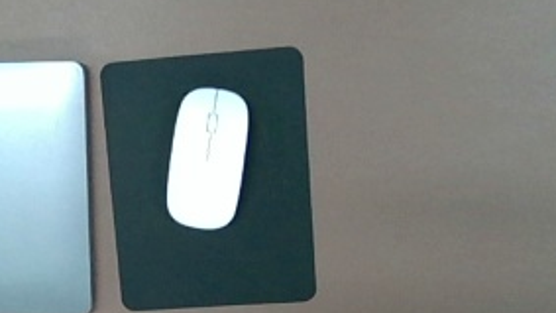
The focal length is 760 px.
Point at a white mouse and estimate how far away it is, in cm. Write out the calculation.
Position in the image: (209, 132)
Opposite edges: (197, 227), (217, 88)
Size in pixels = sqrt((217 - 197)**2 + (227 - 88)**2) = 140 px
Actual size ~ 11.1 cm
Depth = focal length * actual size / size in pixels = 760 * 11.1 / 140 = 60.3 cm
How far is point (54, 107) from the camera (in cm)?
62.0
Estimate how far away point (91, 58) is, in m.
0.621
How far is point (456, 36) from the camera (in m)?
0.594
